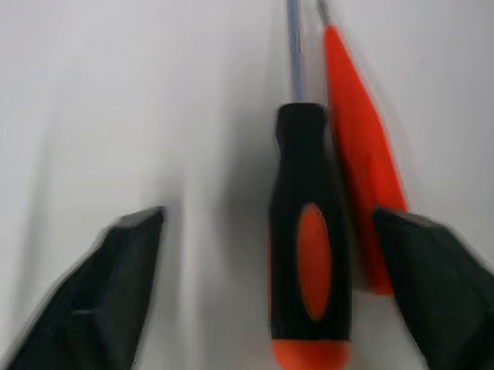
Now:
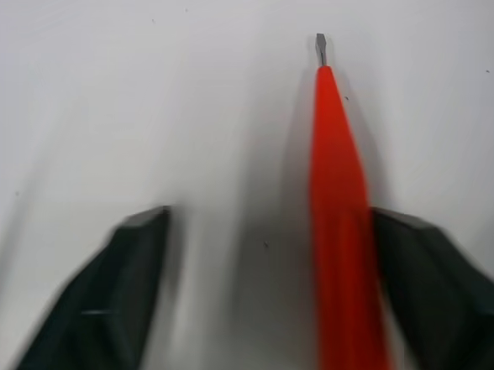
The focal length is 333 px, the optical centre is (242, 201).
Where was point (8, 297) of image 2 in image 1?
[173, 259]
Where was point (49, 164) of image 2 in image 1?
[170, 144]
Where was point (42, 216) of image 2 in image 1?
[179, 189]
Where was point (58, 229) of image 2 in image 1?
[197, 197]
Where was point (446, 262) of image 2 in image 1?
on the gripper
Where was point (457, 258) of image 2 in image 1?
on the gripper
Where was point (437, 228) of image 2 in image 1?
on the gripper
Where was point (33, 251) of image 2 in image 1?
[181, 219]
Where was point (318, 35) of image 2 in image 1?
out of view
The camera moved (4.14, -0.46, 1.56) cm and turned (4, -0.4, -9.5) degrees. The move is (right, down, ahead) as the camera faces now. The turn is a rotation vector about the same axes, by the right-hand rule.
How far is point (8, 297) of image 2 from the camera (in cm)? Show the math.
In image 1: (173, 259)
Lens distortion: small
Without the rotation = (173, 259) rotated by (-4, 0.4, 9.5) degrees = (164, 271)
Parallax in x = 164 - 8 = 156 px
Pixels from centre = 164 - 242 = -78 px
Depth = (focal length × move right - pixels from centre × move ahead) / parallax = (333 × 4.14 - (-78) × 1.56) / 156 = (1378.62 - (-121.68)) / 156 = 1500.3 / 156 = 9.6 cm
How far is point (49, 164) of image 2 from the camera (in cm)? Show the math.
In image 1: (170, 144)
Lens distortion: small
Without the rotation = (170, 144) rotated by (-4, 0.4, 9.5) degrees = (182, 157)
Parallax in x = 182 - 49 = 133 px
Pixels from centre = 182 - 242 = -60 px
Depth = (focal length × move right - pixels from centre × move ahead) / parallax = (333 × 4.14 - (-60) × 1.56) / 133 = (1378.62 - (-93.6)) / 133 = 1472.22 / 133 = 11.1 cm
